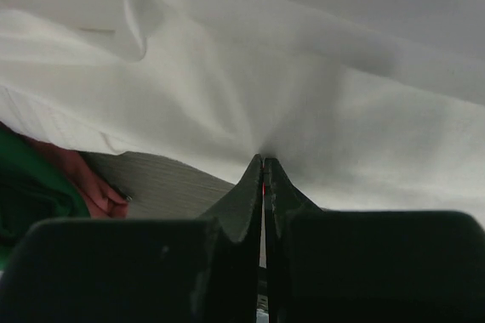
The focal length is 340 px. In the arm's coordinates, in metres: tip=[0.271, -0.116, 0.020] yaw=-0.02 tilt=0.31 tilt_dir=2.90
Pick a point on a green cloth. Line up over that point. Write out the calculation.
Green cloth: pixel (37, 193)
Where the gripper would land: (265, 161)
Gap right in the image ≈ -0.139 m
Gap up in the image ≈ -0.057 m
Image right, in the arm's axes = (cos(yaw), sin(yaw)) = (cos(-0.02), sin(-0.02)) = (1.000, -0.020)
Image up, in the arm's axes = (-sin(yaw), cos(yaw)) = (0.020, 1.000)
Move = gap right × image right + gap up × image up = -0.139 × (1.000, -0.020) + (-0.057) × (0.020, 1.000) = (-0.140, -0.054) m
Target = tip + move = (0.271, -0.116) + (-0.140, -0.054) = (0.131, -0.170) m
Length of the move = √((-0.140)² + (-0.054)²) = 0.150 m
Lined up already (within 0.02 m)? 0.150 ≥ 0.02, so no
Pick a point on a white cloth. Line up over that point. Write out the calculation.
White cloth: pixel (366, 51)
Where the gripper would land: (265, 161)
Gap right in the image ≈ 0.031 m
Gap up in the image ≈ 0.066 m
Image right, in the arm's axes = (cos(yaw), sin(yaw)) = (cos(-0.02), sin(-0.02)) = (1.000, -0.020)
Image up, in the arm's axes = (-sin(yaw), cos(yaw)) = (0.020, 1.000)
Move = gap right × image right + gap up × image up = 0.031 × (1.000, -0.020) + 0.066 × (0.020, 1.000) = (0.032, 0.065) m
Target = tip + move = (0.271, -0.116) + (0.032, 0.065) = (0.303, -0.051) m
Length of the move = √(0.032² + 0.065²) = 0.072 m
Lined up already (within 0.02 m)? 0.072 ≥ 0.02, so no
